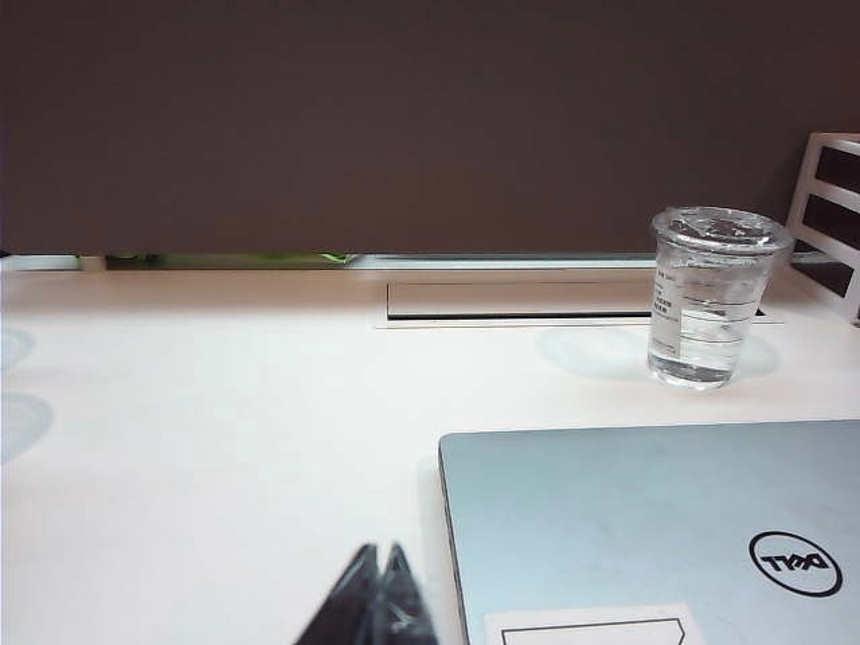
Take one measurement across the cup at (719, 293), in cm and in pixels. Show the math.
Real span ≈ 13.7 cm
Edges: (717, 386), (722, 208)
Apparent span = √((722 - 717)² + (386 - 208)²) = 178 px
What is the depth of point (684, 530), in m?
0.309
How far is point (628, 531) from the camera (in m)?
0.307
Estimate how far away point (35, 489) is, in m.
0.351
